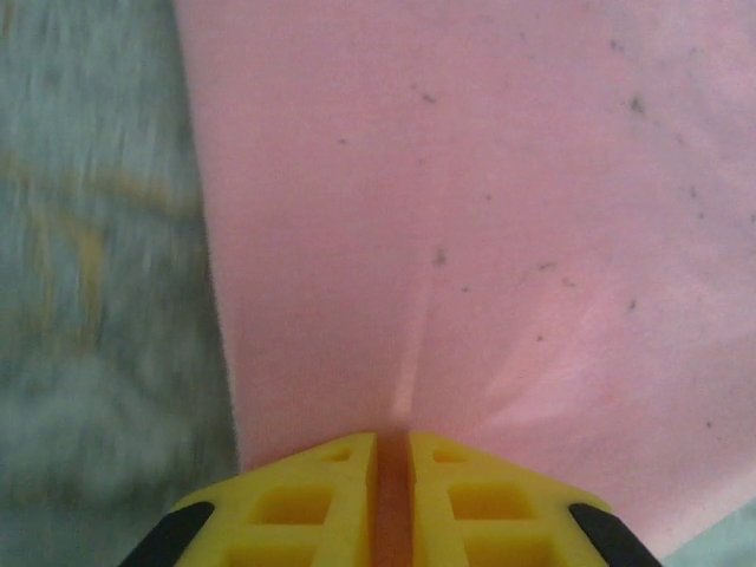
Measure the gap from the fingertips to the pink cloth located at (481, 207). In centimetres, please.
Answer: around 5.6 cm
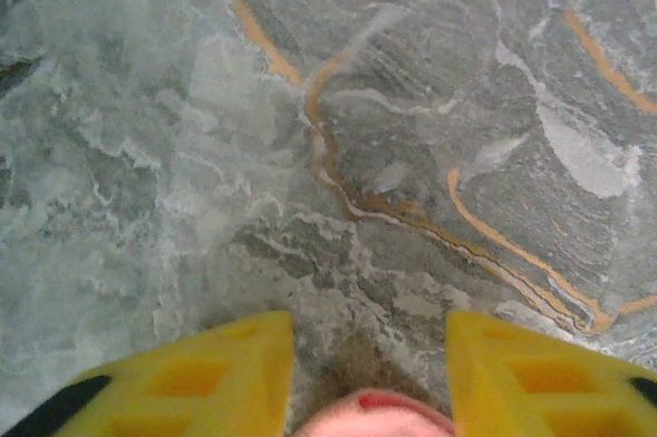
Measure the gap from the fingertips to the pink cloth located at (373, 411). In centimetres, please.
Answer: around 1.7 cm
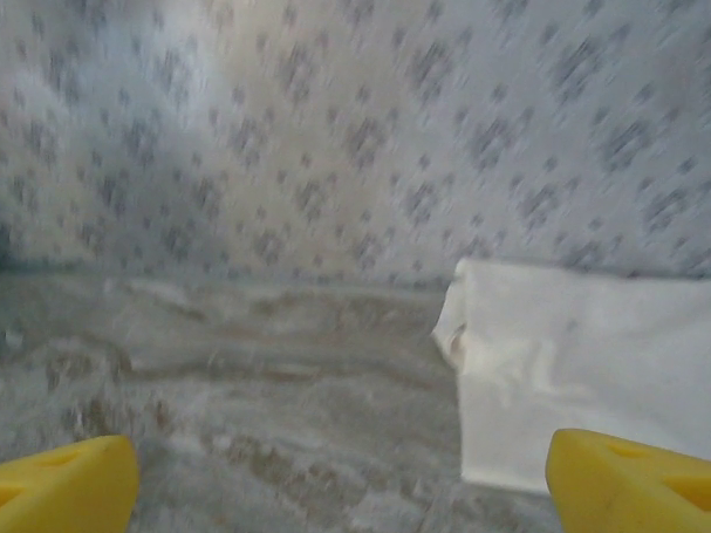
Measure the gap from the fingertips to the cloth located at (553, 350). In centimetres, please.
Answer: around 37.1 cm
